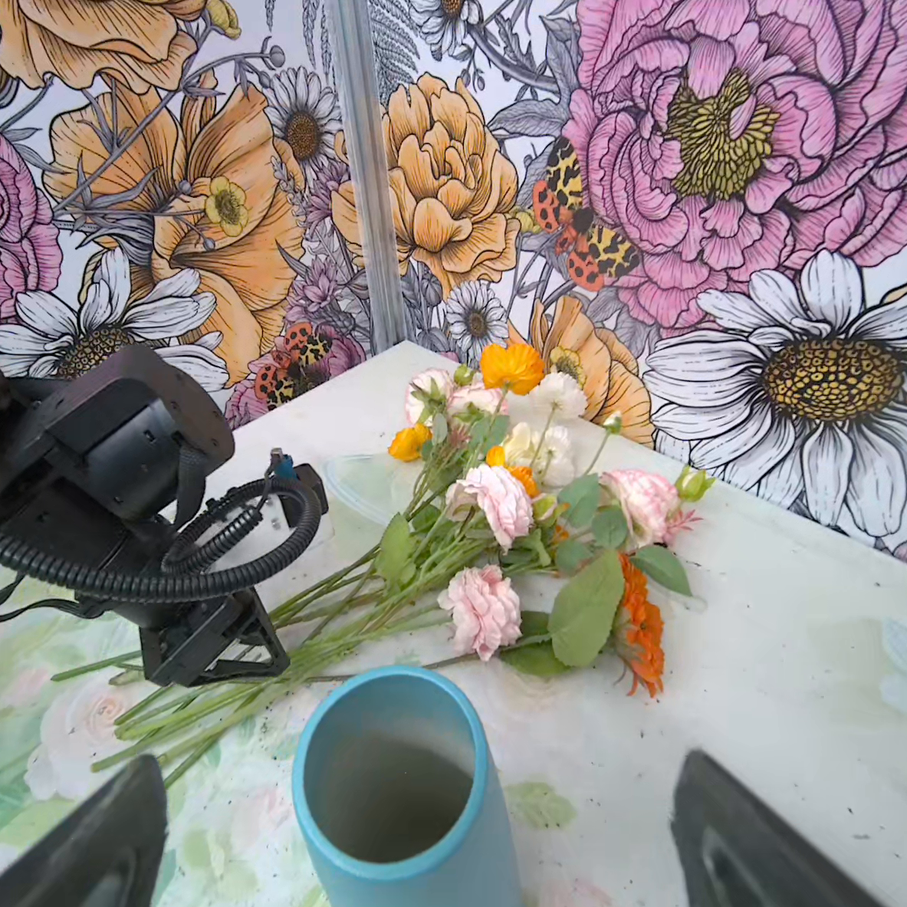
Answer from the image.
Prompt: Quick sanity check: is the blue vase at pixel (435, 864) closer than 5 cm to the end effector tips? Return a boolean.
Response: False

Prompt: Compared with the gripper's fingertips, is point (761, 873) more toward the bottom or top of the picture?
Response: Bottom

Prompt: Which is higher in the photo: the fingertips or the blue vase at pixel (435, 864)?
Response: The fingertips

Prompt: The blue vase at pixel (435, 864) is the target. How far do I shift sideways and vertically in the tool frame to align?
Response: Right 0.7 cm / down 8.1 cm

